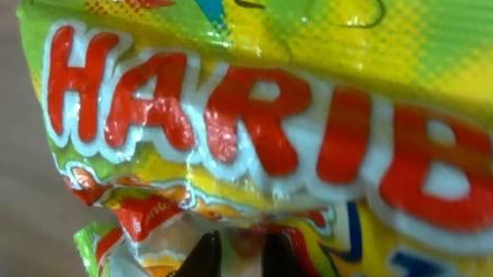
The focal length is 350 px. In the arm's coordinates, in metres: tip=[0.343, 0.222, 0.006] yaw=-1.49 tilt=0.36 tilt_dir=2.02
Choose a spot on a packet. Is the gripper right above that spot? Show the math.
Packet: at (285, 73)
Spot straight below the gripper: (240, 249)
Gap right in the image ≈ 0.007 m
Gap up in the image ≈ 0.050 m
Image right, in the arm's axes = (cos(yaw), sin(yaw)) = (cos(-1.49), sin(-1.49)) = (0.081, -0.997)
Image up, in the arm's axes = (-sin(yaw), cos(yaw)) = (0.997, 0.081)
Move = gap right × image right + gap up × image up = 0.007 × (0.081, -0.997) + 0.050 × (0.997, 0.081) = (0.050, -0.003) m
Goal = tip + move = (0.343, 0.222) + (0.050, -0.003) = (0.393, 0.219) m
Length of the move = √(0.050² + (-0.003)²) = 0.050 m
Lined up (within 0.02 m)? 0.050 ≥ 0.02, so no
